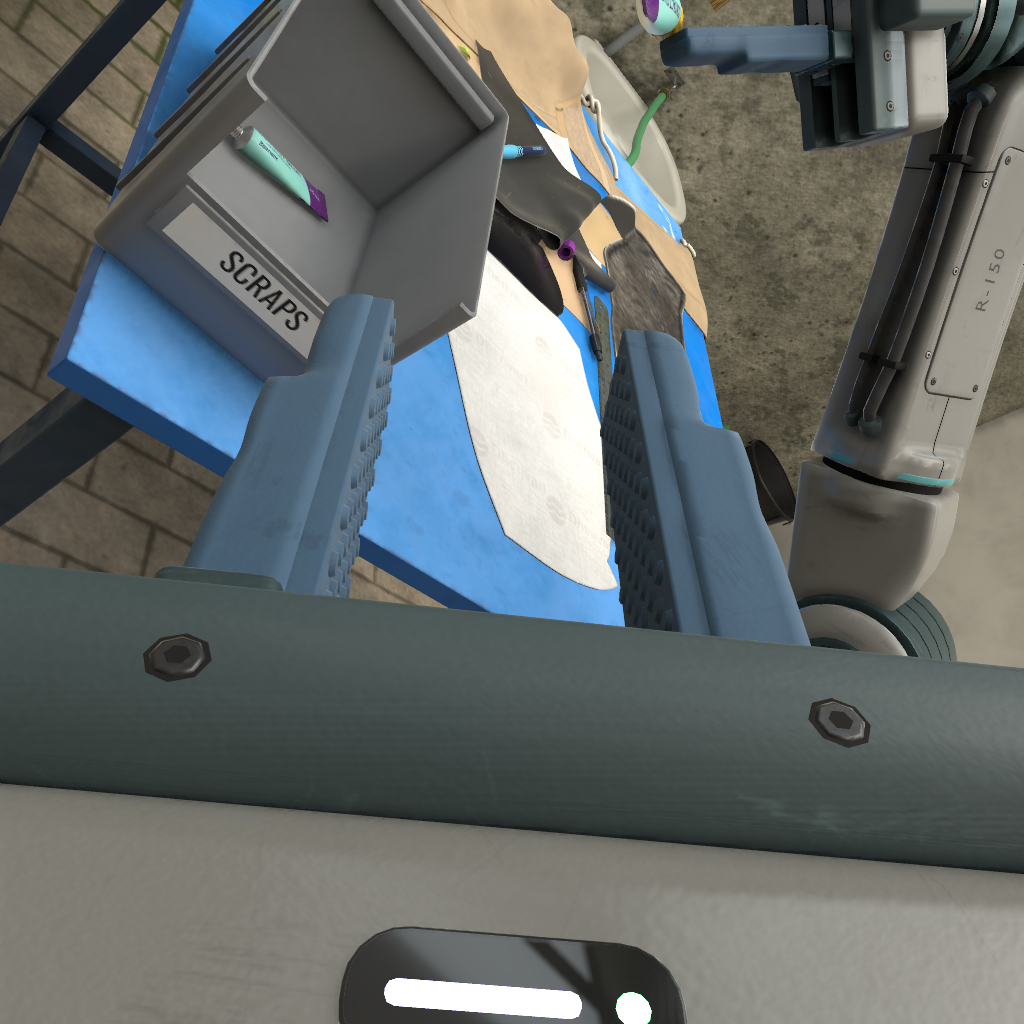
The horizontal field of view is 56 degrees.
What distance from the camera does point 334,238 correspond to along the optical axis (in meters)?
0.636

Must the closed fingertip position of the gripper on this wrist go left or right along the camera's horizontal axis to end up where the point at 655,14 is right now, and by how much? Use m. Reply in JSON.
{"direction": "right", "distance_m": 0.053}

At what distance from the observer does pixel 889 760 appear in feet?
0.236

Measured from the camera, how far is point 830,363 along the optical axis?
115.12 inches

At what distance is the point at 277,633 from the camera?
0.074 meters

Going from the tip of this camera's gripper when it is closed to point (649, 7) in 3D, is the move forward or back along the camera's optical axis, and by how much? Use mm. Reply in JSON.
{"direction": "forward", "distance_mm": 172}

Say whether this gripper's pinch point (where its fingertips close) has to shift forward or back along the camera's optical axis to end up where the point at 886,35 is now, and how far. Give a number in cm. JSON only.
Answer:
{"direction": "forward", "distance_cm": 25.3}

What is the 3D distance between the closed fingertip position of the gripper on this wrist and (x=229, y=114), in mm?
314

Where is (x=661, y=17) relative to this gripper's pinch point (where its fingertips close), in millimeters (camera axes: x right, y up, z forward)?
(57, 158, 193)

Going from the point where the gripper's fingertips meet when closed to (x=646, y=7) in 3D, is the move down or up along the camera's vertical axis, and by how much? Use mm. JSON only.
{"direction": "up", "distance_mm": 147}

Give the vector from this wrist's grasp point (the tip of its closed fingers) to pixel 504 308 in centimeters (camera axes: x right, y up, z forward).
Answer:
(-0.5, 14.7, 64.9)

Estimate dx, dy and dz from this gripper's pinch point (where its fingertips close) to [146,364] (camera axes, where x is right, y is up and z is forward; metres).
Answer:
(-0.175, 0.047, 0.302)

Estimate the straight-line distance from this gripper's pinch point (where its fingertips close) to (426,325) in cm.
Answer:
33.4

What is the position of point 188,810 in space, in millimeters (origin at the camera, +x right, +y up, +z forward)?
(-21, -19, 61)

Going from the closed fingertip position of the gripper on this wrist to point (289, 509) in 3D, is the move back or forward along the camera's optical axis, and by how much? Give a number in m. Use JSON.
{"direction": "back", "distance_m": 0.056}

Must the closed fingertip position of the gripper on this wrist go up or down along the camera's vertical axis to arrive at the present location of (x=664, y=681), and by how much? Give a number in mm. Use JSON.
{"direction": "down", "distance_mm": 38}

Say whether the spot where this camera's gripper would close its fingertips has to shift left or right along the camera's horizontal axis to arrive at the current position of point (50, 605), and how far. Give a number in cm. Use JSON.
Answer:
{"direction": "left", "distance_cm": 3.4}

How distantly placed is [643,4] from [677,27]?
0.080 meters

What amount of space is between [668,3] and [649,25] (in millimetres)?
11
